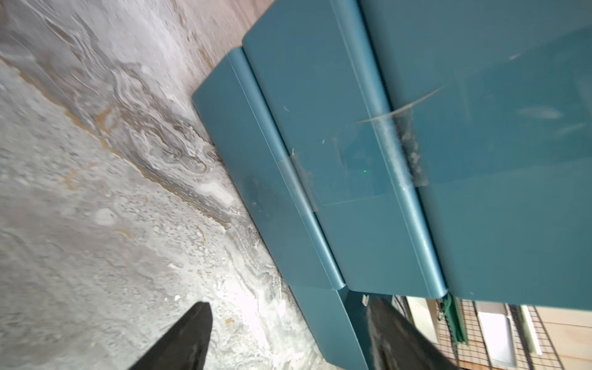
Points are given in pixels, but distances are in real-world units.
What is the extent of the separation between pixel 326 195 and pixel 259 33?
0.106 metres

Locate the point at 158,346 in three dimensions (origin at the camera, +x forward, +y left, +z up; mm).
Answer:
(67, 43, -48)

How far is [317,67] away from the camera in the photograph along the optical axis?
117 mm

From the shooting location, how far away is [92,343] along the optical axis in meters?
0.116

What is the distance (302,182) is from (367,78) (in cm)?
7.7

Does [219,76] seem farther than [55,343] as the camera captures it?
Yes

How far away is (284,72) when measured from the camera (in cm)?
12.9

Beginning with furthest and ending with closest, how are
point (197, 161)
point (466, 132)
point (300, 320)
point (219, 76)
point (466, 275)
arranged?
1. point (300, 320)
2. point (197, 161)
3. point (219, 76)
4. point (466, 275)
5. point (466, 132)

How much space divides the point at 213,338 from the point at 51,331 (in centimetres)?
9.5

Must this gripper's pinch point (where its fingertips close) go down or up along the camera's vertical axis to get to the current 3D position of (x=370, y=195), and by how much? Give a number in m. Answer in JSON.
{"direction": "up", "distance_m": 0.047}

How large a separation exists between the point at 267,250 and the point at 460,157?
0.181 meters

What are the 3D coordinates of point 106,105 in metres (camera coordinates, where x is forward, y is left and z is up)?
(0.143, 0.127, 0.054)

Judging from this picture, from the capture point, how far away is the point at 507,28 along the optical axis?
7.8 cm

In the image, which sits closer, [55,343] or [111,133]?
[55,343]

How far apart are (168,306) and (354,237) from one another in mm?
141

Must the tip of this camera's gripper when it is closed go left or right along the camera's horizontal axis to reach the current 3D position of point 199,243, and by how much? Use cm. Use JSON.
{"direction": "left", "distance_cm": 7.6}

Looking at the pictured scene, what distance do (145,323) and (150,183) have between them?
0.288 ft

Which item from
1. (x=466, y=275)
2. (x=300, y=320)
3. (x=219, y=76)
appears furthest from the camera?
(x=300, y=320)

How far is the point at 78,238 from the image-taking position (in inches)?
4.72

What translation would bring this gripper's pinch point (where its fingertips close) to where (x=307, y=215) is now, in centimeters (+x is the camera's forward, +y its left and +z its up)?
(7.2, -1.3, 3.1)

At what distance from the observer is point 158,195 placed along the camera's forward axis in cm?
15.6

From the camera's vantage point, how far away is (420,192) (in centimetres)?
12.2

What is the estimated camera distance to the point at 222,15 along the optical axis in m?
0.246

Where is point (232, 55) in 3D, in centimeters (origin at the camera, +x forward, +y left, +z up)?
(14.2, 4.0, 8.6)

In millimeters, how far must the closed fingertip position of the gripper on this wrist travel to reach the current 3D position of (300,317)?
172

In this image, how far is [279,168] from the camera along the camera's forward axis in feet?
0.533
